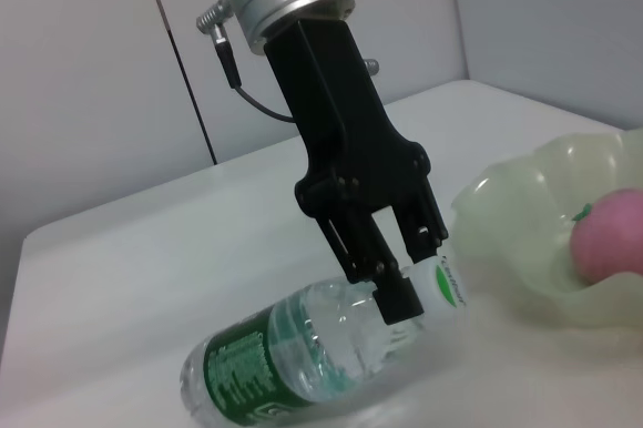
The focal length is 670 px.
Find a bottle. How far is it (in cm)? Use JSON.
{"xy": [292, 358], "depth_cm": 34.4}
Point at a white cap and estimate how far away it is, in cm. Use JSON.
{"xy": [437, 282], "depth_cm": 33.3}
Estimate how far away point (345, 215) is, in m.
0.31
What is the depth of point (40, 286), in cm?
66.9
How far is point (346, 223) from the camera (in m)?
0.31
